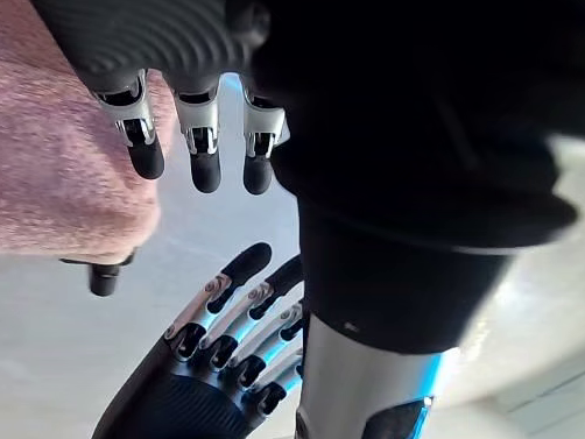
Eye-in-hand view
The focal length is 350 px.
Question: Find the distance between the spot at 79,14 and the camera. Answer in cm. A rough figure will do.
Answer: 7 cm

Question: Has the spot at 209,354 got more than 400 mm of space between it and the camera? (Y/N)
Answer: N

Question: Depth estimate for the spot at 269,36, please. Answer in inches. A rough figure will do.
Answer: 2 in

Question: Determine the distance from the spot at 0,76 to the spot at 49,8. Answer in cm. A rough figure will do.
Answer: 8 cm

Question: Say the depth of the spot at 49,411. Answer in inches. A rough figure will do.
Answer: 18 in

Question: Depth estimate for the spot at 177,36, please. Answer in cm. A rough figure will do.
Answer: 7 cm

